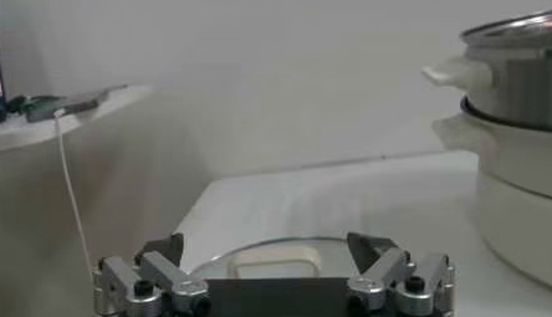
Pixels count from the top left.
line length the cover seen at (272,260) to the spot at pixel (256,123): 44.2 centimeters.
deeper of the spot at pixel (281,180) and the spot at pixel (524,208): The spot at pixel (281,180).
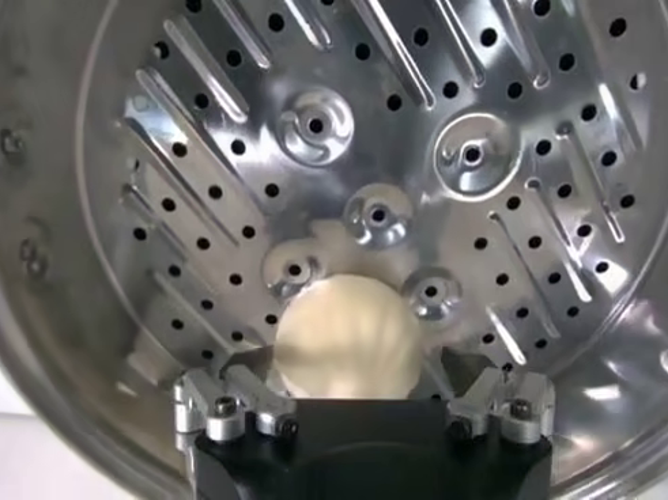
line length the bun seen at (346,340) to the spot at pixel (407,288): 4.2 centimeters.
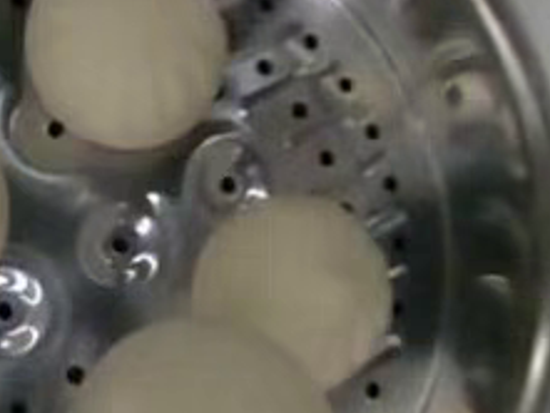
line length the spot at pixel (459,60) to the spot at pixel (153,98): 11.2 centimeters.
